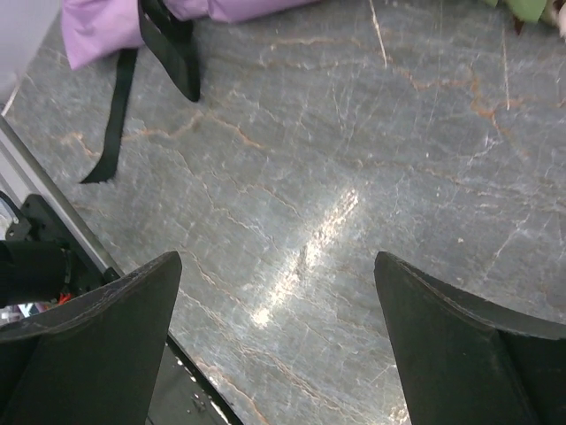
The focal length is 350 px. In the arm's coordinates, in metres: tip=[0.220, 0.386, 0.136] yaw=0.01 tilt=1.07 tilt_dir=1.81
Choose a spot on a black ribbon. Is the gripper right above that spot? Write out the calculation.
Black ribbon: pixel (168, 35)
Going straight down, the gripper lands at: (341, 264)
Error right in the image ≈ -0.135 m
Error up in the image ≈ 0.199 m
Image right, in the arm's axes = (cos(yaw), sin(yaw)) = (cos(0.01), sin(0.01)) = (1.000, 0.010)
Image up, in the arm's axes = (-sin(yaw), cos(yaw)) = (-0.010, 1.000)
Move = error right × image right + error up × image up = -0.135 × (1.000, 0.010) + 0.199 × (-0.010, 1.000) = (-0.137, 0.198) m
Goal = tip + move = (0.220, 0.386) + (-0.137, 0.198) = (0.083, 0.584) m
Distance to move = √((-0.137)² + 0.198²) = 0.241 m
Lined up (within 0.02 m)? 0.241 ≥ 0.02, so no
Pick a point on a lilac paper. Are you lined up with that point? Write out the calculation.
Lilac paper: pixel (99, 27)
Going straight down, the gripper lands at: (341, 264)
Error right in the image ≈ -0.212 m
Error up in the image ≈ 0.226 m
Image right, in the arm's axes = (cos(yaw), sin(yaw)) = (cos(0.01), sin(0.01)) = (1.000, 0.010)
Image up, in the arm's axes = (-sin(yaw), cos(yaw)) = (-0.010, 1.000)
Move = error right × image right + error up × image up = -0.212 × (1.000, 0.010) + 0.226 × (-0.010, 1.000) = (-0.214, 0.224) m
Goal = tip + move = (0.220, 0.386) + (-0.214, 0.224) = (0.006, 0.610) m
Distance to move = √((-0.214)² + 0.224²) = 0.310 m
Lined up (within 0.02 m)? 0.310 ≥ 0.02, so no
